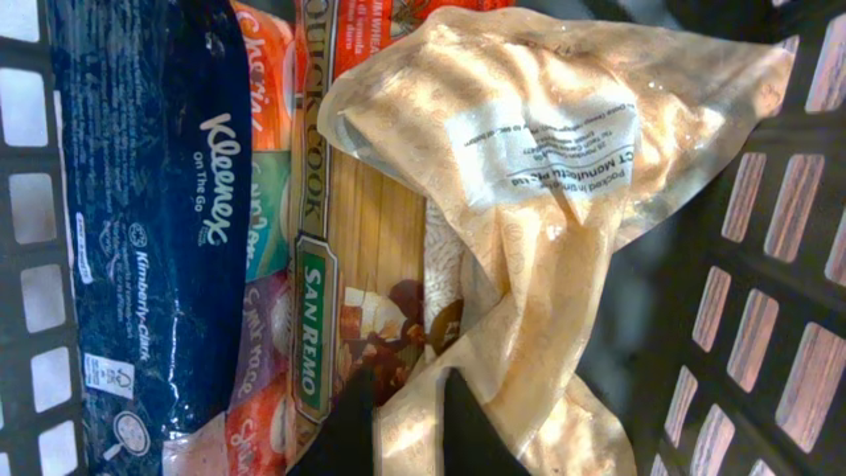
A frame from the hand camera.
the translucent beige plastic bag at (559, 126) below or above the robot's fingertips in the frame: above
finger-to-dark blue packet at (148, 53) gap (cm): 13
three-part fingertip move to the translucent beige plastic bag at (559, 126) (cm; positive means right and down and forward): (4, -5, 6)
